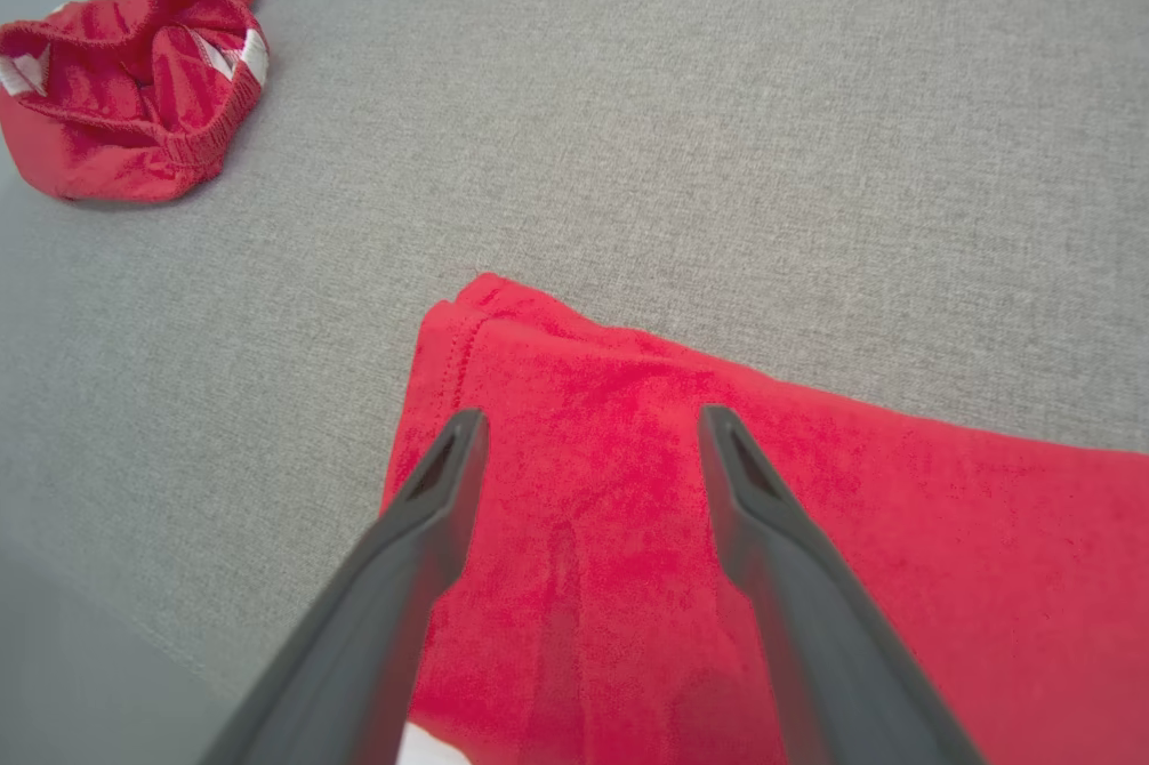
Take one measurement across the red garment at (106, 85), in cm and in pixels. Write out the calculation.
Physical span ~ 14.6 cm
Opposite edges: (0, 85), (262, 85)
Span in the image = 262 - 0 = 262 px
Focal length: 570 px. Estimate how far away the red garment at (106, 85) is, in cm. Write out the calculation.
Distance from the camera = focal length * physical span / span in the image = 570 * 14.6 / 262 = 31.8 cm
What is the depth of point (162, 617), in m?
0.23
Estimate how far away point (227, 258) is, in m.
0.27
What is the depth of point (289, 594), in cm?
21.3
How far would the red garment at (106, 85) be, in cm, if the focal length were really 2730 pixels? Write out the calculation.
Distance from the camera = focal length * physical span / span in the image = 2730 * 14.6 / 262 = 152.1 cm
